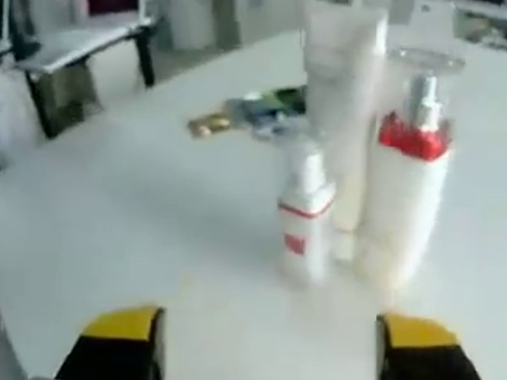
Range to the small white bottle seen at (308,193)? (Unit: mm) 180mm
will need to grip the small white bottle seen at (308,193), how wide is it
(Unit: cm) 3.1cm
